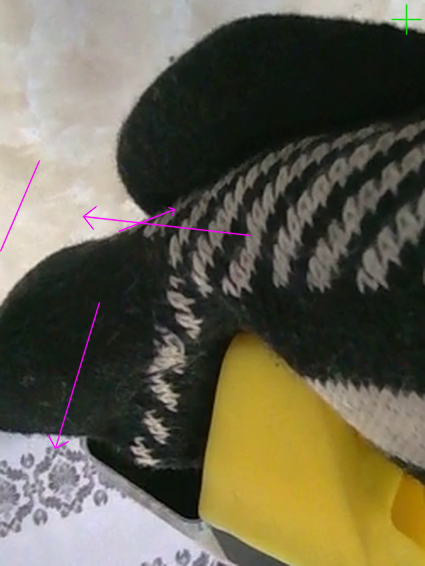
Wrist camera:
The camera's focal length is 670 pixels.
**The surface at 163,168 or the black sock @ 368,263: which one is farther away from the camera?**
surface at 163,168

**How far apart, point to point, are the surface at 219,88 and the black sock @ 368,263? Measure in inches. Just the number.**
1.1

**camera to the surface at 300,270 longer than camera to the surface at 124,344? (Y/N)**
N.

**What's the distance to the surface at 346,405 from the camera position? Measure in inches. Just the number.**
3.0

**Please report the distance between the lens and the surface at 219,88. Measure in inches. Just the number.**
3.1

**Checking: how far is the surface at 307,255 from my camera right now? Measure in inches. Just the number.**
2.7

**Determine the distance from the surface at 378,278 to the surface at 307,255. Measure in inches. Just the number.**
0.3

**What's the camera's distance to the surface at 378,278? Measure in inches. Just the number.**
2.5

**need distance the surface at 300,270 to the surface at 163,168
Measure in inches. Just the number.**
1.0

